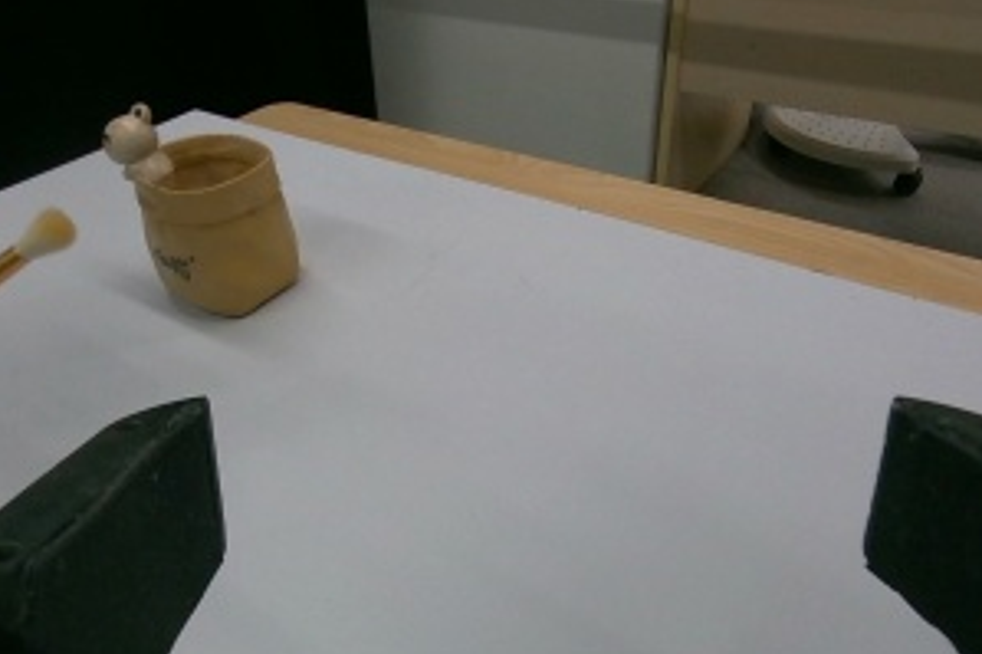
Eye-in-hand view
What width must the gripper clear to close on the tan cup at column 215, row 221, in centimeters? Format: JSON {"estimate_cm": 7.5}
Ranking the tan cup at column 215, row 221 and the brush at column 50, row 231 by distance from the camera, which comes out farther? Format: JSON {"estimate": "tan cup"}
